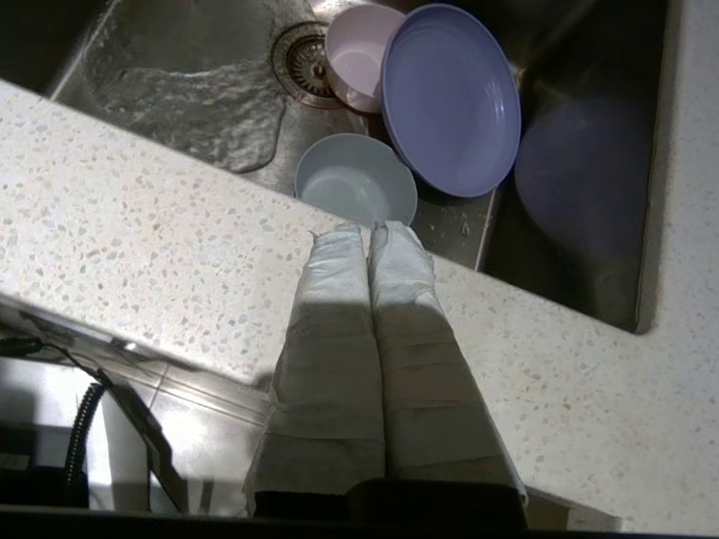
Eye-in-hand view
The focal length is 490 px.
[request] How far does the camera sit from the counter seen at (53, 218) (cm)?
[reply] That's 22.4 cm.
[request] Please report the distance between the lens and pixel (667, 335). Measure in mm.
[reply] Estimated at 294 mm.
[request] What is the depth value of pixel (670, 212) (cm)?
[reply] I'd say 32.9 cm.
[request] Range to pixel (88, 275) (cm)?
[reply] Maybe 22.1 cm.
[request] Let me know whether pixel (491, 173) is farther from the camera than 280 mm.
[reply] yes
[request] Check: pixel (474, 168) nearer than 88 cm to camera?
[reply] yes
